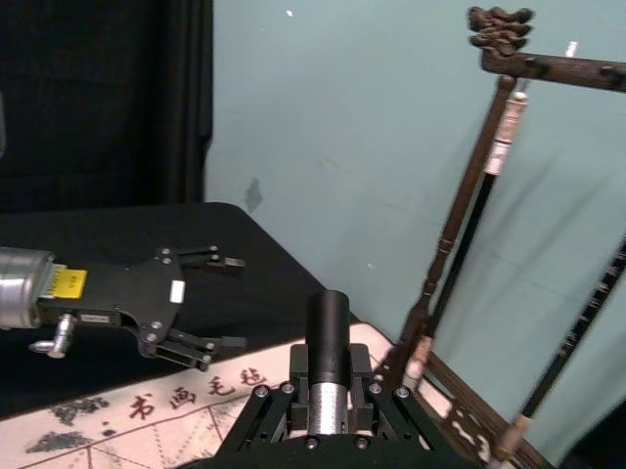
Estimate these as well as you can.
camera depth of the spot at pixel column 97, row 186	83 centimetres
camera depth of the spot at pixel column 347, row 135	53 centimetres
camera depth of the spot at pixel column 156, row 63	83 centimetres
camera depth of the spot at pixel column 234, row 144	82 centimetres
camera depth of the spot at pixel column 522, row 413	25 centimetres
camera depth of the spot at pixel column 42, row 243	57 centimetres
